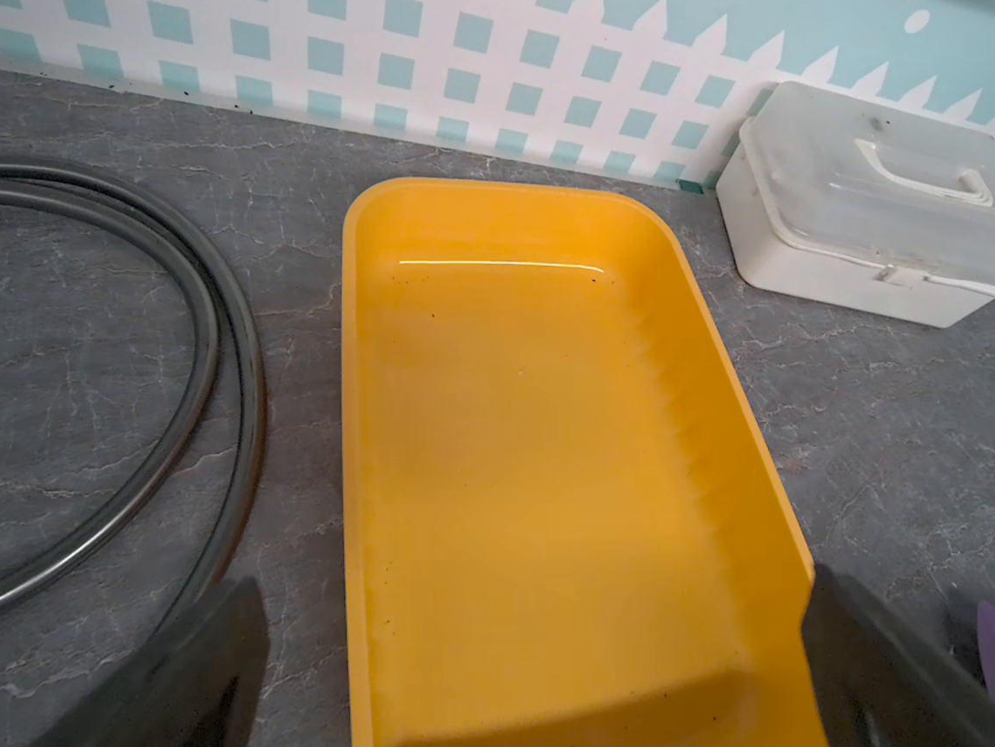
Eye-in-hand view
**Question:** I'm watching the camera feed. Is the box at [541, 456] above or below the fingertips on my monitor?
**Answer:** Above.

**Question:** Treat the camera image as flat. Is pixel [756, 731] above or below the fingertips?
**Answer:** Below.

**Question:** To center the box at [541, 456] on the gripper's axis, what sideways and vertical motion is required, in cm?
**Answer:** 1.1cm right, 18.0cm down.

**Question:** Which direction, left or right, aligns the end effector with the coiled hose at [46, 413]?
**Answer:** Left.

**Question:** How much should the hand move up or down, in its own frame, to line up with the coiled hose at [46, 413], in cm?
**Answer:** 11.4cm down.

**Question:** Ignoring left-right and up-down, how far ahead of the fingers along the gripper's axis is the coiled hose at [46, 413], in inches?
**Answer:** 7.7in.

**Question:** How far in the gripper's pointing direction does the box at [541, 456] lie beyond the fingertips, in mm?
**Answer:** 235mm.

